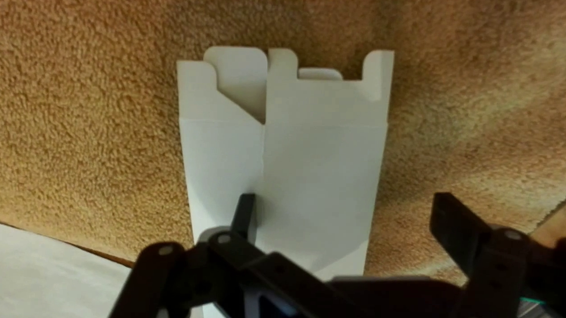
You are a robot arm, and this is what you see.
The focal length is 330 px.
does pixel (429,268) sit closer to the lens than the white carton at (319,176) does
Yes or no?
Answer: no
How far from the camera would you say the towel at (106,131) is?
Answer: approximately 14.9 centimeters
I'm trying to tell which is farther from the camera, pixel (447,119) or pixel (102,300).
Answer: pixel (102,300)
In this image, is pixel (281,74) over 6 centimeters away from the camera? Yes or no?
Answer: yes
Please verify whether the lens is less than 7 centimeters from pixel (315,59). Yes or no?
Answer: no
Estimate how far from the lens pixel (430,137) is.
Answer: approximately 15.9 centimeters
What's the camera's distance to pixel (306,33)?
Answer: approximately 13.6 centimeters
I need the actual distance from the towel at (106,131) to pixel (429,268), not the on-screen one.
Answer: approximately 19.2 centimeters
